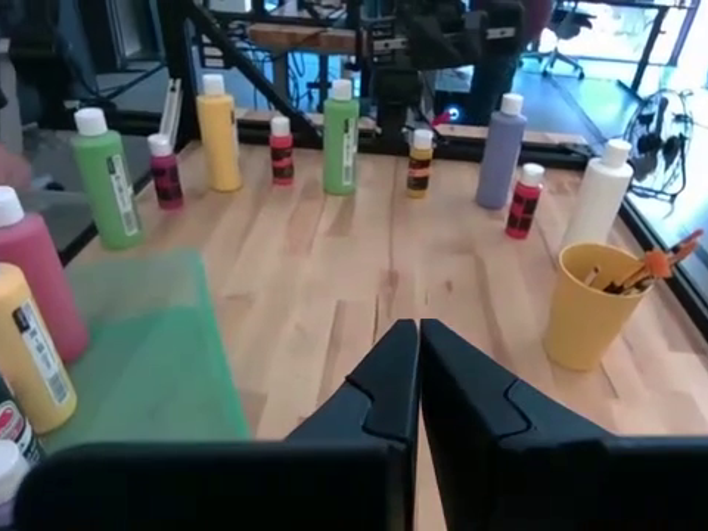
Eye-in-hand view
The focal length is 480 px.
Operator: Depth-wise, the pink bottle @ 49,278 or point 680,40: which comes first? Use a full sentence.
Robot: Comparing the pink bottle @ 49,278 and point 680,40, the smaller distance from the camera belongs to the pink bottle @ 49,278.
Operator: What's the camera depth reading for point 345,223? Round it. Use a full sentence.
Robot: Judging by eye, point 345,223 is 26 inches from the camera.
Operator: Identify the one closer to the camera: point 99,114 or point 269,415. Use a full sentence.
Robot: Checking point 99,114 against point 269,415, the one with less depth is point 269,415.
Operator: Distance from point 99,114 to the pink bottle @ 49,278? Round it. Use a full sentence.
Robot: The actual distance between the pink bottle @ 49,278 and point 99,114 is close to 8 inches.
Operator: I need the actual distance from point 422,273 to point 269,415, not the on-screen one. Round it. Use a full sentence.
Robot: The distance separating point 422,273 and point 269,415 is roughly 10 inches.
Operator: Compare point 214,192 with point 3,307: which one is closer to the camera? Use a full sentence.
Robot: Between point 214,192 and point 3,307, the lens is nearest to point 3,307.
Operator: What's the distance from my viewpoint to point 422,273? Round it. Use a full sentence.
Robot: From where the picture was taken, point 422,273 is about 23 inches away.
